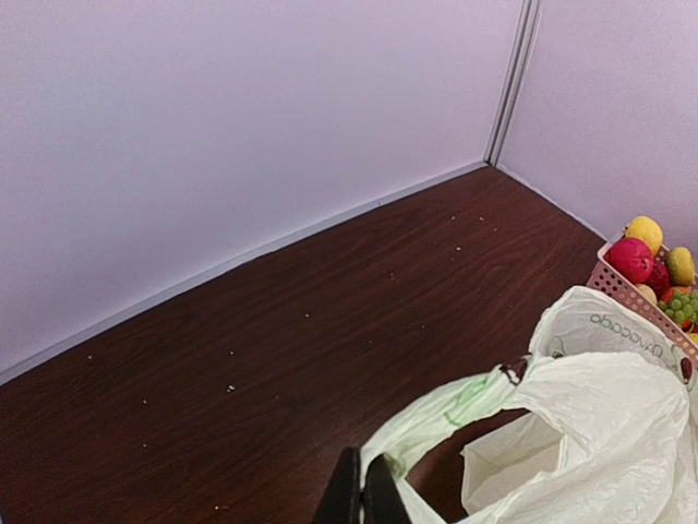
- distance from camera to the spot at (166, 338)?
- 43.2 cm
- Quick one: depth of the spot at (641, 335)?
- 23.9 cm
- Relative to the camera, is the spot at (350, 350) farther off than the spot at (137, 134)? Answer yes or no.
- yes
- Is it the spot at (315, 292) or the spot at (141, 365) that's farther from the camera?
- the spot at (315, 292)
- How far is it from the spot at (137, 134) over to the spot at (166, 338)?
- 25.8 cm
